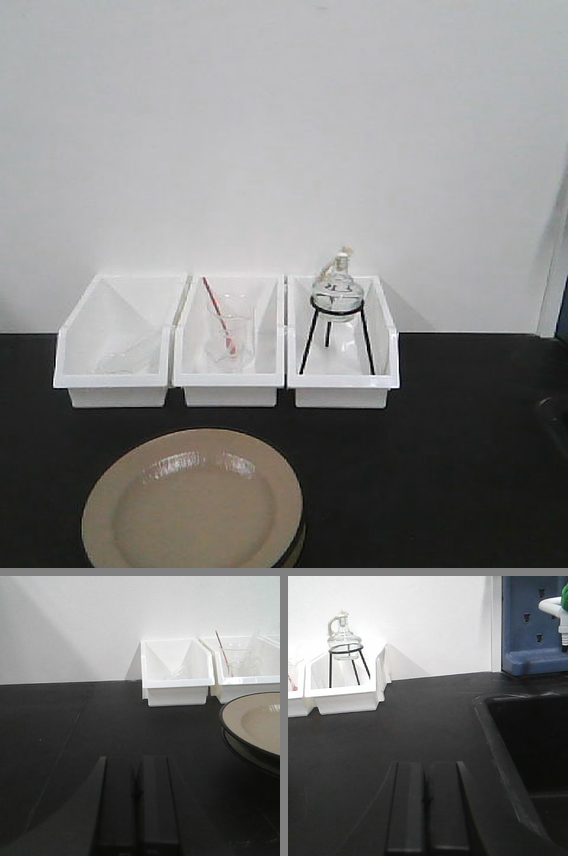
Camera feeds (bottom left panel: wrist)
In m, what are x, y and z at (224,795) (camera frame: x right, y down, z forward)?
(0.109, 0.103, 0.384)

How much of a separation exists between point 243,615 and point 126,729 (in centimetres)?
47.6

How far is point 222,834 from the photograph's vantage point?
1.076 feet

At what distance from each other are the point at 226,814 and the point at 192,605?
22.96 inches

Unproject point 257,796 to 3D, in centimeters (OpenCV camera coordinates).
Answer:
(15.1, 10.4, 38.0)

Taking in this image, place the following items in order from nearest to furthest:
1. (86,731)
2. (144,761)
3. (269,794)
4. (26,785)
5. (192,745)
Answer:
1. (144,761)
2. (269,794)
3. (26,785)
4. (192,745)
5. (86,731)

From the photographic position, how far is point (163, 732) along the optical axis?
0.544 m

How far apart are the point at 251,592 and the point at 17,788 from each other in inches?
28.10

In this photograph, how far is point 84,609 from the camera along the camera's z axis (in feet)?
2.518

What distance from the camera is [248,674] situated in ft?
2.489

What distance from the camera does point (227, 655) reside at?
766mm

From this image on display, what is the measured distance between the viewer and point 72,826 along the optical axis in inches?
2.98

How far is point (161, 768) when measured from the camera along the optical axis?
0.361 ft

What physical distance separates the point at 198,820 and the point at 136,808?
19 millimetres

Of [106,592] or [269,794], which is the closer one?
[269,794]

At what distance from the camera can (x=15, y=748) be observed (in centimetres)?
51.6

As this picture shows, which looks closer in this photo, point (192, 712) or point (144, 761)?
point (144, 761)

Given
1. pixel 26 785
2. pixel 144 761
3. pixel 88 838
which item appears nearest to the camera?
pixel 88 838

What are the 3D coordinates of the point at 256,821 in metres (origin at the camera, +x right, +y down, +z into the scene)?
(0.135, 0.121, 0.343)

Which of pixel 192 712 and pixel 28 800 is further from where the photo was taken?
pixel 192 712

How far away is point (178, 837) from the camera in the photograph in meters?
0.080

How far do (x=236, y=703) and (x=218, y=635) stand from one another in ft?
1.246

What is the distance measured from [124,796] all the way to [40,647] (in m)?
0.797
